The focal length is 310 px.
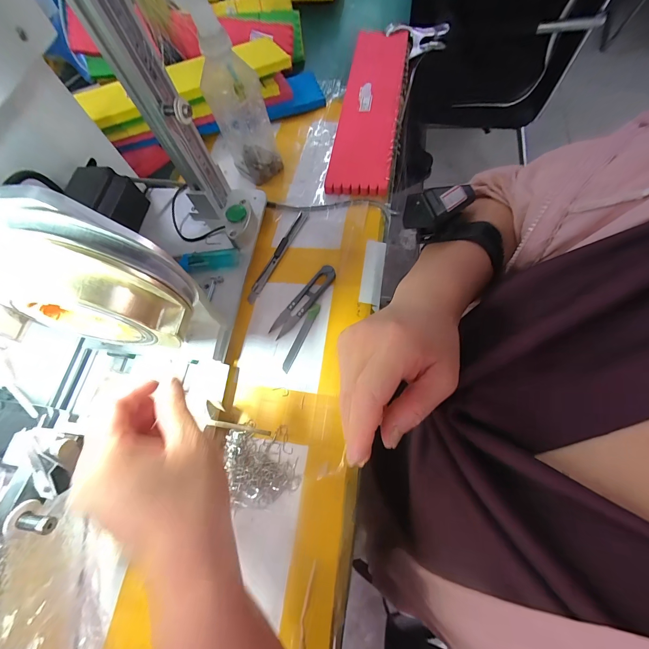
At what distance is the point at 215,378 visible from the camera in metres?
0.312

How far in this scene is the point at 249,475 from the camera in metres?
0.286

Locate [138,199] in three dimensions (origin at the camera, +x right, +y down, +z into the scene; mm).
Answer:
(-197, -132, 332)

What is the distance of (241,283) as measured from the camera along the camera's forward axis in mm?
368

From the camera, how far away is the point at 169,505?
0.152 meters

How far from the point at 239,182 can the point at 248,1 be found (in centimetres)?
39.7

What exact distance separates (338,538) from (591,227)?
0.305m

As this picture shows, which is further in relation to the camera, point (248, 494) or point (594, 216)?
point (248, 494)

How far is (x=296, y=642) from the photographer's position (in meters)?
0.237

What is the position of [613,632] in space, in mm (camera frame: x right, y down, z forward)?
(109, 117, 119)

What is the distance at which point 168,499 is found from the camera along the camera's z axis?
0.154 meters

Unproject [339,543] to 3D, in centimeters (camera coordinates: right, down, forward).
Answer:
(1.3, 18.3, 26.3)

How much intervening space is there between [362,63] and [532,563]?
582 millimetres

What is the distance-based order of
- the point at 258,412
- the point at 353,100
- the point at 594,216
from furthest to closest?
the point at 353,100 → the point at 258,412 → the point at 594,216

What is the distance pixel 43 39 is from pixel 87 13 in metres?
0.088

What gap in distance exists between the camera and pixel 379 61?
474 mm

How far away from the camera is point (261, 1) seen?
575mm

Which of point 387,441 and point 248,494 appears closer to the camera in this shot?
point 387,441

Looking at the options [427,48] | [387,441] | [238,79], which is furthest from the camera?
[427,48]

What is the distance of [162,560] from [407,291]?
20.9 cm

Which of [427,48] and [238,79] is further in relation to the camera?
[427,48]

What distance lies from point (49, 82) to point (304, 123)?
0.300 m

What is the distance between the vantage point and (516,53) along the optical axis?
74.8cm
